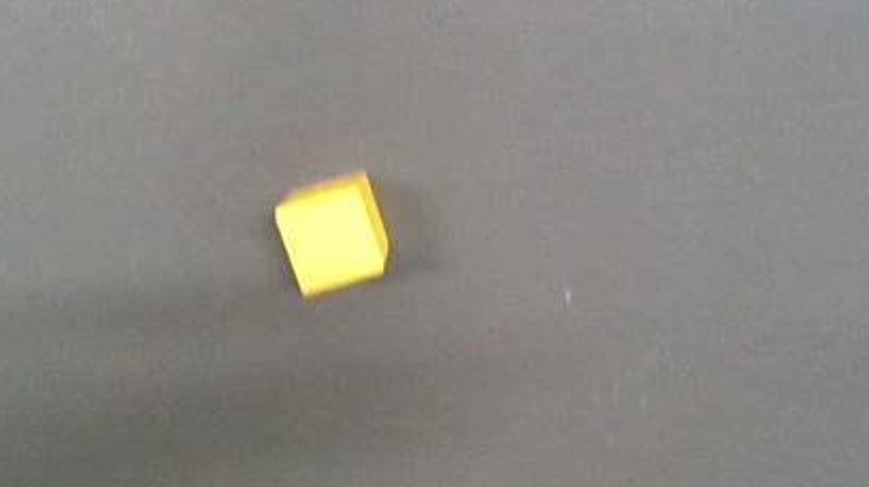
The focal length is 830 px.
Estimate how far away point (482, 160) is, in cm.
50.0
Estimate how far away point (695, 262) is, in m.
0.514
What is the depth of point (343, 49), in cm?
48.6
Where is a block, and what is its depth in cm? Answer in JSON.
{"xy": [329, 224], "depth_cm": 46.3}
